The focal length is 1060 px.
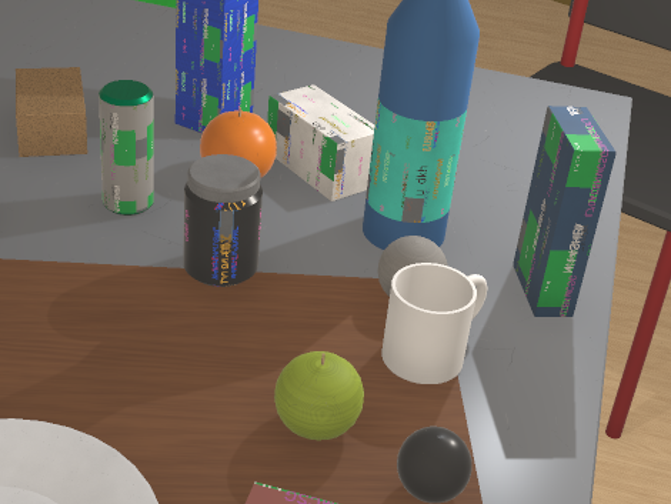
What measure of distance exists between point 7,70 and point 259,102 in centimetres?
32.6

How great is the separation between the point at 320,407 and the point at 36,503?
0.219m

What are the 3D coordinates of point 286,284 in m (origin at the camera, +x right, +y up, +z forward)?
(-0.048, -0.032, 1.030)

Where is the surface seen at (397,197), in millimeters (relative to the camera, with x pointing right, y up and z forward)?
(62, 54, 1055)

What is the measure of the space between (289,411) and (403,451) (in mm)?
95

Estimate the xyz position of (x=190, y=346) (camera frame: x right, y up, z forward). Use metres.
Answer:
(-0.128, -0.083, 0.943)

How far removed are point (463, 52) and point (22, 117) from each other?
1.630 feet

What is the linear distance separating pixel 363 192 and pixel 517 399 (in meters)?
0.350

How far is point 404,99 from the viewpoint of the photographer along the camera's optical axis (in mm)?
997

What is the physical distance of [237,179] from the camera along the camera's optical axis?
971 mm

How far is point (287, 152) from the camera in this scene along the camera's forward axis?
1205 millimetres

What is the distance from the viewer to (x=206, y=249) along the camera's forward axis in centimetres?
98.8

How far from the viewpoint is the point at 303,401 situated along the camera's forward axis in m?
0.823

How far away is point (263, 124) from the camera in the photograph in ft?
3.765

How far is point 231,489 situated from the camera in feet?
2.661

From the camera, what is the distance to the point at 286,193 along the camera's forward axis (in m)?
1.170

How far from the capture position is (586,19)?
199.3cm
